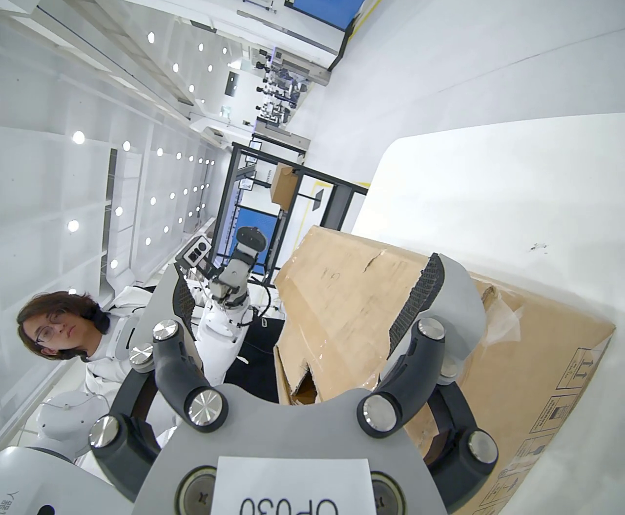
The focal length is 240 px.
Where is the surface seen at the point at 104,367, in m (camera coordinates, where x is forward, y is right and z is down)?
(0.703, -0.602, 0.368)

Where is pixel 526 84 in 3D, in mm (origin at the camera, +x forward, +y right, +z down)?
(792, 889, -643)

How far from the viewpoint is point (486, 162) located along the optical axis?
0.919 feet

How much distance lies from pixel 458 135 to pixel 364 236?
0.923ft

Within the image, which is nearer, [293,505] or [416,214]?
[293,505]

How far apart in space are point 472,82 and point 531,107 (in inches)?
16.06

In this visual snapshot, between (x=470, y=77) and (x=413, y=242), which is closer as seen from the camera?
(x=413, y=242)

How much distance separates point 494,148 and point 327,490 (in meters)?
0.372

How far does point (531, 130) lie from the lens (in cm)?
23.1

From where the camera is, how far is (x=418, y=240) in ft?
1.229

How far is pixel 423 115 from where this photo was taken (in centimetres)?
137.4

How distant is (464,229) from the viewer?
0.971 feet

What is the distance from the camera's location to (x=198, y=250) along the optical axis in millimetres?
438

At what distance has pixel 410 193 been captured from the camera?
41.7 centimetres

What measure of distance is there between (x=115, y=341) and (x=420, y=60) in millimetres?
2273

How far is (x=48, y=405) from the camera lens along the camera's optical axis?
1.486ft

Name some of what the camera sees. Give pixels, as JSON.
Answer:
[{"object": "box", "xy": [512, 350]}]

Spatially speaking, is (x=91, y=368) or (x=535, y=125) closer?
(x=535, y=125)
